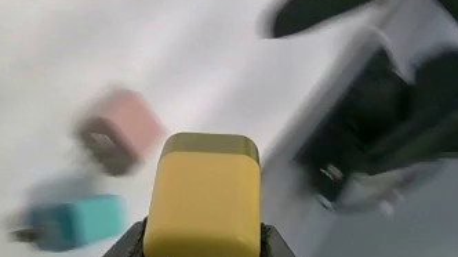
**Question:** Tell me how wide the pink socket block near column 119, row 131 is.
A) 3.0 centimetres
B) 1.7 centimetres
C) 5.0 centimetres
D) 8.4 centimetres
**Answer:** C

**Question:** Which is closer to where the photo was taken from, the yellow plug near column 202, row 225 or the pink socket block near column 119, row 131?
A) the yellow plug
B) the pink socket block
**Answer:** A

